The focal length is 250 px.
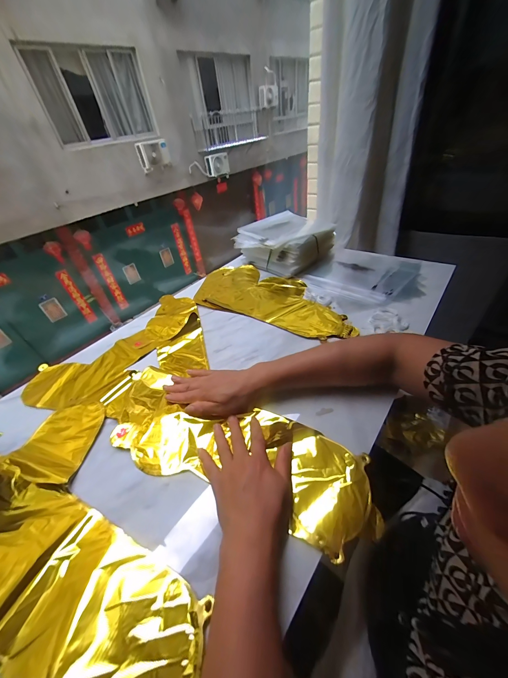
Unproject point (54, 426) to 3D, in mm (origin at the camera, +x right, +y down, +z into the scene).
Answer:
(-325, 143, 409)

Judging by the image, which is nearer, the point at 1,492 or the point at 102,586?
the point at 102,586

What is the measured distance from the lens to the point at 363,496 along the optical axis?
0.298 m

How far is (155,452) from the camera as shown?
363 mm

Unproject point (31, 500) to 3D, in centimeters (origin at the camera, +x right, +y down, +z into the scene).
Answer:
(-29.2, 21.2, 32.9)

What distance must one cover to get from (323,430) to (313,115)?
4.565 ft

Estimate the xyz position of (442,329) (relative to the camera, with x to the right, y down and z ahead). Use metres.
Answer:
(1.011, -0.054, 1.344)

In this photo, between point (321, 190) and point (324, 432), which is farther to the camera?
point (321, 190)

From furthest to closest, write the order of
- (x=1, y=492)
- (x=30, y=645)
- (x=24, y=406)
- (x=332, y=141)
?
(x=332, y=141), (x=24, y=406), (x=1, y=492), (x=30, y=645)

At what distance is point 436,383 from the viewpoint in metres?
0.294

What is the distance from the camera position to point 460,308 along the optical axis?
4.062 feet

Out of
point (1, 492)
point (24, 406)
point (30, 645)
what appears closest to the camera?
point (30, 645)

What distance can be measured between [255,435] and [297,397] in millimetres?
99

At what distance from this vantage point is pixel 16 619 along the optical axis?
24.8cm

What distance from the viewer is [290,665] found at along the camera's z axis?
1.067 feet

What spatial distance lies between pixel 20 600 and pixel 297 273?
736 millimetres

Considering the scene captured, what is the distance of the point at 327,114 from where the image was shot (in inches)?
33.89

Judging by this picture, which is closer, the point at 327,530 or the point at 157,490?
the point at 327,530

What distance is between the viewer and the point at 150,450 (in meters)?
0.365

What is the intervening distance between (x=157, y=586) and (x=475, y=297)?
151.6 cm

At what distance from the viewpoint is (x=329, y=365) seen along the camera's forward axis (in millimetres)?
383

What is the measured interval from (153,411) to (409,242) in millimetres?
1215

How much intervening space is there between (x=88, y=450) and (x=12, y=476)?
0.098 m
